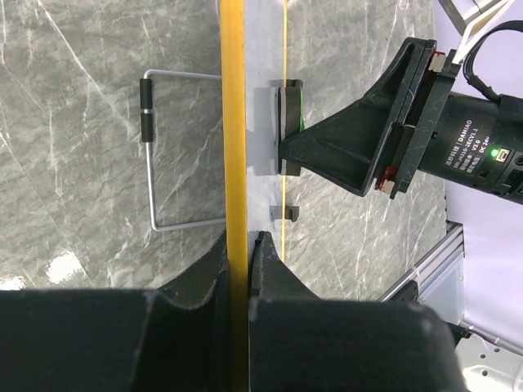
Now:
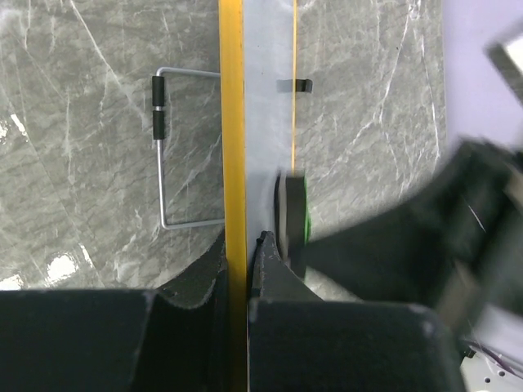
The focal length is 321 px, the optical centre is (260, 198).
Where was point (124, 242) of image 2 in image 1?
[116, 250]
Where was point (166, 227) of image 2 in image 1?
[158, 230]
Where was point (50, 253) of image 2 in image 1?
[42, 265]
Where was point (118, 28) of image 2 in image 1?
[97, 37]
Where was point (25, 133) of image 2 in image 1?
[9, 149]
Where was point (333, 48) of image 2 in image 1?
[320, 43]
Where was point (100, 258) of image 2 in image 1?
[92, 267]
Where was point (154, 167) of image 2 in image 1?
[142, 175]
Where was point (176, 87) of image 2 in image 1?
[159, 93]
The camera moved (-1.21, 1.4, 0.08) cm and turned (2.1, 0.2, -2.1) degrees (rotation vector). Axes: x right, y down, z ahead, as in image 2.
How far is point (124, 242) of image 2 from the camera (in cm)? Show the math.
In image 1: (116, 250)
Lens distortion: small
With the camera's turn undone = (116, 250) rotated by (-2.1, -0.2, 2.1) degrees = (112, 257)
Shift in y = 257 − 242 = 15 px
Pixels from centre = 257 − 198 = 59 px
Depth = (focal length × move down − pixels from centre × move ahead) / shift = (321 × 1.4 − 59 × 0.08) / 15 = (449.4 − 4.72) / 15 = 444.68 / 15 = 29.6 cm
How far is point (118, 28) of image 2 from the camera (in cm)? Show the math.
In image 1: (97, 37)
Lens distortion: small
With the camera's turn undone = (97, 37) rotated by (-2.1, -0.2, 2.1) degrees = (104, 45)
Shift in y = 45 − 28 = 17 px
Pixels from centre = 45 − 198 = -153 px
Depth = (focal length × move down − pixels from centre × move ahead) / shift = (321 × 1.4 − (-153) × 0.08) / 17 = (449.4 − (-12.24)) / 17 = 461.64 / 17 = 27.2 cm
